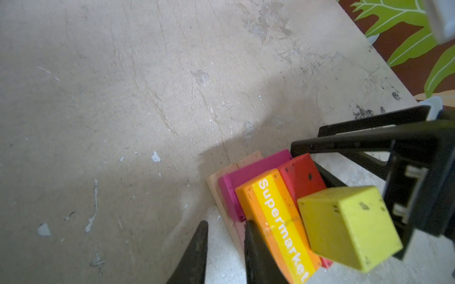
Q1. If someone said the yellow-green block at pixel <351, 232> is farther from the camera than the red block at pixel <299, 172>, would they be wrong or right?
A1. Wrong

Q2. If the true camera distance of the magenta block at pixel <231, 180> were mistakenly recorded as the distance of the yellow-green block at pixel <351, 232>, would the recorded value for the yellow-green block at pixel <351, 232> be too high or too low?
A2. Too high

Q3. Were the yellow-green block at pixel <351, 232> and the orange block at pixel <264, 197> swapped, would the camera then see the orange block at pixel <264, 197> to the left or right of the yellow-green block at pixel <351, 232>?
A3. Right

Q4. With x increasing toward the image's left edge, which of the yellow-green block at pixel <351, 232> or the orange block at pixel <264, 197> has the smaller x?
A4. The yellow-green block

